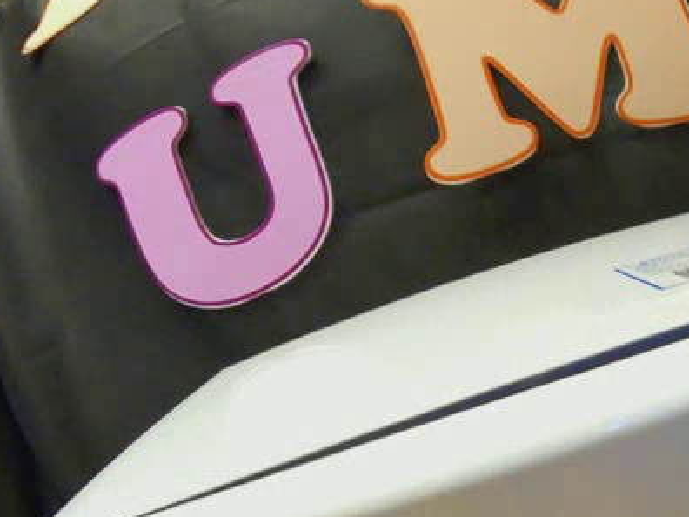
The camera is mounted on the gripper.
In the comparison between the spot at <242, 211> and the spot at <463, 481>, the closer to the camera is the spot at <463, 481>.
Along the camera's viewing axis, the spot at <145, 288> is 64.5 centimetres out.
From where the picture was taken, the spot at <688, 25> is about 48.4 centimetres away.
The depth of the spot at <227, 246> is 61.9 centimetres.
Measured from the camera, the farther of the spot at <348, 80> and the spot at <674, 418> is the spot at <348, 80>.
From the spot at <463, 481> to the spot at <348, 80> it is 54.6 centimetres.
